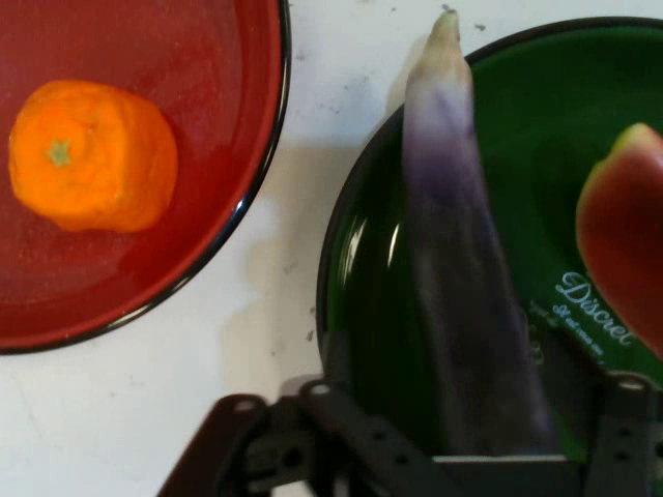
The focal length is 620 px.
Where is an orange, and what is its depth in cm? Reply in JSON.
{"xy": [93, 150], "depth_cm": 24.2}
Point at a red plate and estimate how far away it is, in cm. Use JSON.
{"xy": [208, 59], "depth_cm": 28.5}
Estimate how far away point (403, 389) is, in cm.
27.7
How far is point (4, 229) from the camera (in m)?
0.294
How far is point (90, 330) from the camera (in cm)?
26.2
